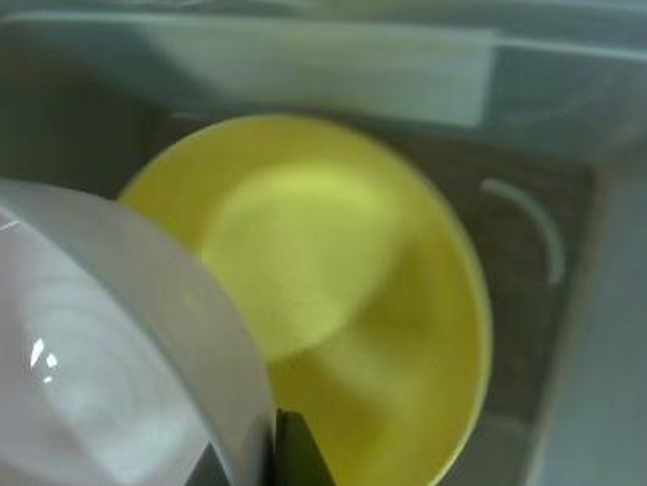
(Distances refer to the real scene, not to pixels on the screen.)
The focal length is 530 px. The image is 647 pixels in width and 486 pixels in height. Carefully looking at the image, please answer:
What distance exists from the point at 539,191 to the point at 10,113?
0.545 ft

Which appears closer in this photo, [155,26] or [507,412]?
[155,26]

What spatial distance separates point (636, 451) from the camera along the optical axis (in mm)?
174

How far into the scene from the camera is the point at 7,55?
134 mm

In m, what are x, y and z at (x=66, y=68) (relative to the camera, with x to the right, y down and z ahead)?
(-0.080, -0.054, 0.154)

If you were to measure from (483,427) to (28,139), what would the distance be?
0.18 metres

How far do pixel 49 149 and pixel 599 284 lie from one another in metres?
0.18

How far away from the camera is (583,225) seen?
17.5cm

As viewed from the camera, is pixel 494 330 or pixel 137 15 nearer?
pixel 137 15

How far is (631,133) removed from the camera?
172 millimetres

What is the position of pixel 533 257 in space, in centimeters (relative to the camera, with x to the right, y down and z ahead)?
(6.6, 0.5, 17.9)

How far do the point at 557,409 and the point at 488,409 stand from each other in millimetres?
21

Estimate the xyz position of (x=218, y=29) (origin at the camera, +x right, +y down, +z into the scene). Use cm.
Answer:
(-2.3, -4.7, 11.3)

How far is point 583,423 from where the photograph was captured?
177mm

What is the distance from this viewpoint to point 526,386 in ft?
0.59

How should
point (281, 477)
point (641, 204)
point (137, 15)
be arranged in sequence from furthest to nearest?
point (641, 204)
point (137, 15)
point (281, 477)

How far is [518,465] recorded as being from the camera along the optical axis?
0.18m

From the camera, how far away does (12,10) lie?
0.12 meters

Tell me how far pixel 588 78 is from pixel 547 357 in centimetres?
8.8

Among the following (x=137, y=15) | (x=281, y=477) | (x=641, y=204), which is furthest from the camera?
(x=641, y=204)

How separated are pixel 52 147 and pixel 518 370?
0.559 feet

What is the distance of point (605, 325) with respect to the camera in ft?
0.57

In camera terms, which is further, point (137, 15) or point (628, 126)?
point (628, 126)
